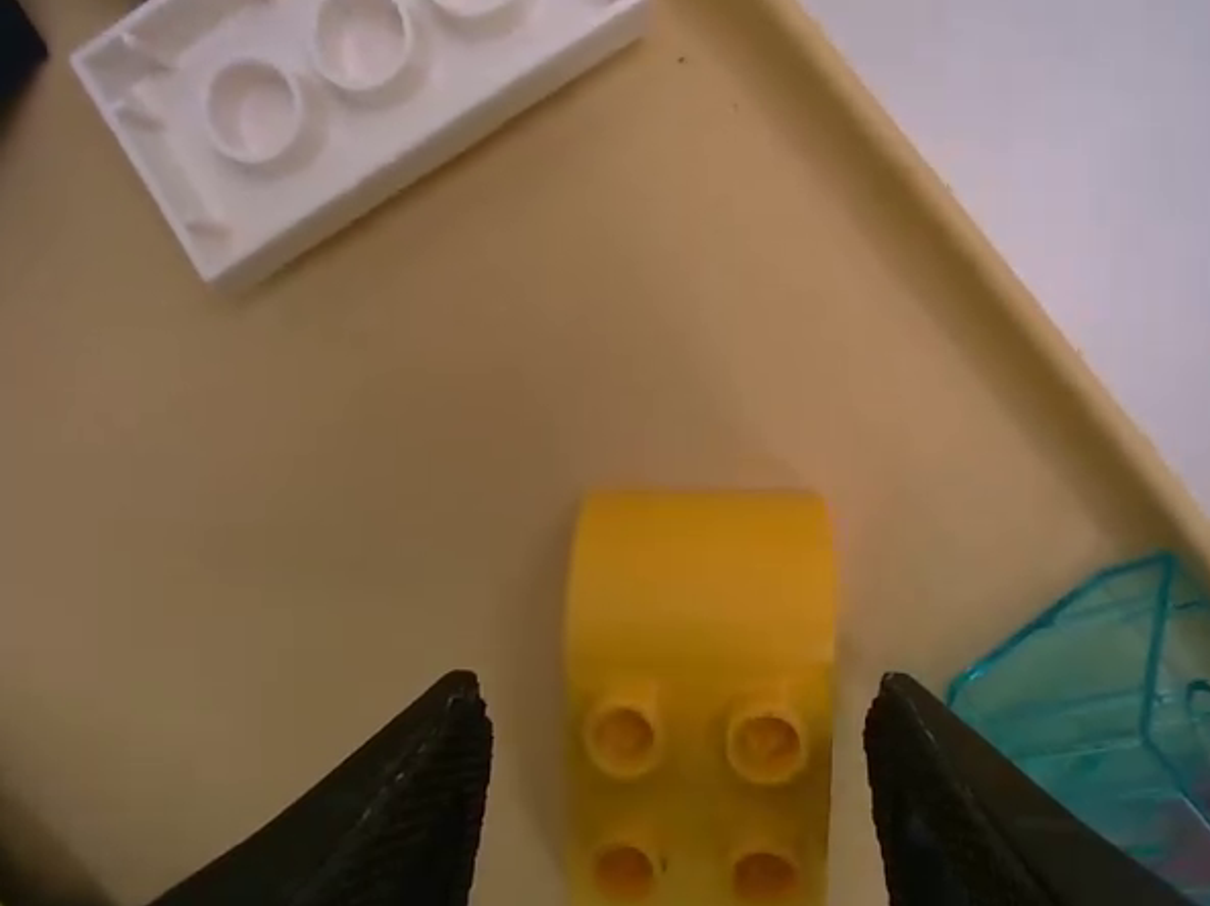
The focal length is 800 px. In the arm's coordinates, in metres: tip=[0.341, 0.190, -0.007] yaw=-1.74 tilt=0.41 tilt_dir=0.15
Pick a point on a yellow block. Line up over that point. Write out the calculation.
Yellow block: at (698, 607)
Going straight down, the gripper lands at: (674, 717)
Gap right in the picture: about 0.003 m
Gap up in the picture: about 0.017 m
Picture right, in the arm's axes = (cos(yaw), sin(yaw)) = (cos(-1.74), sin(-1.74)) = (-0.168, -0.986)
Picture up, in the arm's axes = (-sin(yaw), cos(yaw)) = (0.986, -0.168)
Move = gap right * picture right + gap up * picture up = 0.003 * (-0.168, -0.986) + 0.017 * (0.986, -0.168) = (0.016, -0.006) m
Target = tip + move = (0.341, 0.190) + (0.016, -0.006) = (0.357, 0.184) m
Length of the move = sqrt(0.016^2 + (-0.006)^2) = 0.017 m
Lined up before moving (within 0.02 m)? 0.017 < 0.02, so yes
